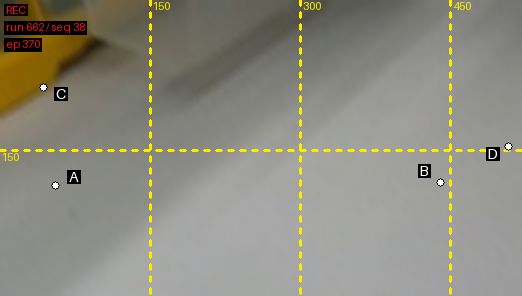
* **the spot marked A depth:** 26.9cm
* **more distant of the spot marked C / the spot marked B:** The spot marked C
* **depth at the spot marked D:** 25.9cm
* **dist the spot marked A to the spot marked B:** 15.6cm
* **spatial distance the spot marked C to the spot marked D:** 23.0cm
